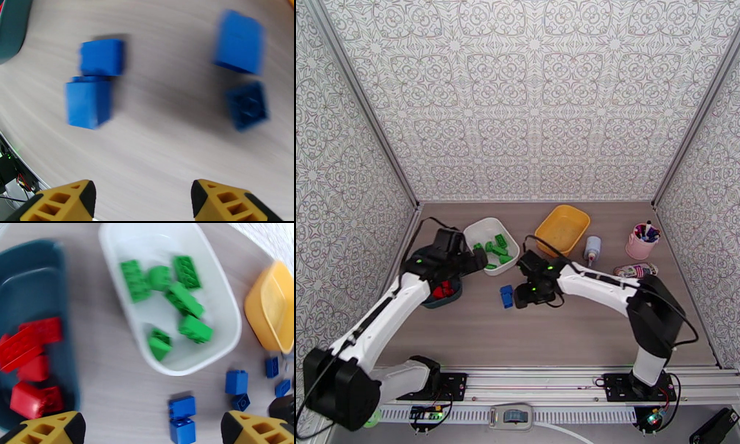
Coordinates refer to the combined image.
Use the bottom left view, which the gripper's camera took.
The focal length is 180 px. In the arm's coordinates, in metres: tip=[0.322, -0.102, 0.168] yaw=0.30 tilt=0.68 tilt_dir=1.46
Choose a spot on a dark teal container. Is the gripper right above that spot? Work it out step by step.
Dark teal container: at (23, 274)
Going straight down, the gripper lands at: (114, 389)
Error right in the picture: about -0.168 m
Error up in the picture: about 0.173 m
Picture right, in the arm's axes = (cos(yaw), sin(yaw)) = (cos(0.30), sin(0.30)) = (0.955, 0.296)
Picture up, in the arm's axes = (-sin(yaw), cos(yaw)) = (-0.296, 0.955)
Move = error right * picture right + error up * picture up = -0.168 * (0.955, 0.296) + 0.173 * (-0.296, 0.955) = (-0.212, 0.115) m
New position = tip + move = (0.322, -0.102) + (-0.212, 0.115) = (0.110, 0.013) m
Length of the move = sqrt((-0.212)^2 + 0.115^2) = 0.241 m
Lined up (within 0.02 m)? 0.241 >= 0.02, so no
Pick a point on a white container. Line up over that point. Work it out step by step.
White container: at (220, 343)
Going straight down, the gripper lands at: (114, 389)
Error right in the picture: about 0.152 m
Error up in the picture: about 0.067 m
Picture right, in the arm's axes = (cos(yaw), sin(yaw)) = (cos(0.30), sin(0.30)) = (0.955, 0.296)
Picture up, in the arm's axes = (-sin(yaw), cos(yaw)) = (-0.296, 0.955)
Move = error right * picture right + error up * picture up = 0.152 * (0.955, 0.296) + 0.067 * (-0.296, 0.955) = (0.125, 0.109) m
New position = tip + move = (0.322, -0.102) + (0.125, 0.109) = (0.447, 0.007) m
Length of the move = sqrt(0.125^2 + 0.109^2) = 0.166 m
Lined up before moving (within 0.02 m)? 0.166 >= 0.02, so no
